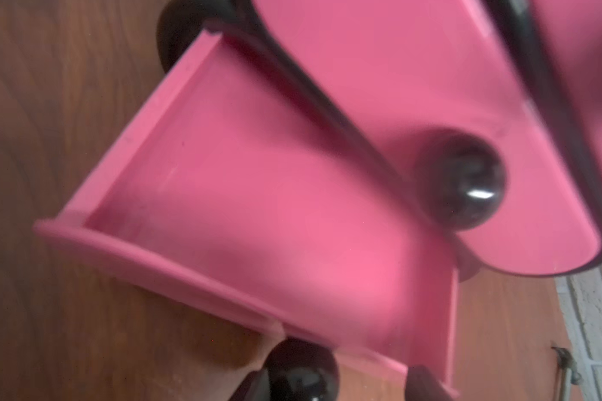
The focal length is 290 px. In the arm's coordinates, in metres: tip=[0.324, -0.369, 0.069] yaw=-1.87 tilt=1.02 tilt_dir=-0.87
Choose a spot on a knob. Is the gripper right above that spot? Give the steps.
Knob: pixel (302, 387)
Spot straight below the gripper: (338, 371)
Error right in the picture ≈ -0.013 m
Error up in the picture ≈ -0.003 m
Picture right, in the arm's axes = (cos(yaw), sin(yaw)) = (cos(-1.87), sin(-1.87)) = (-0.295, -0.956)
Picture up, in the arm's axes = (-sin(yaw), cos(yaw)) = (0.956, -0.295)
Move = error right * picture right + error up * picture up = -0.013 * (-0.295, -0.956) + (-0.003) * (0.956, -0.295) = (0.001, 0.013) m
Target = tip + move = (0.324, -0.369) + (0.001, 0.013) = (0.325, -0.356) m
Length of the move = sqrt(0.001^2 + 0.013^2) = 0.013 m
Lined up (within 0.02 m)? 0.013 < 0.02, so yes
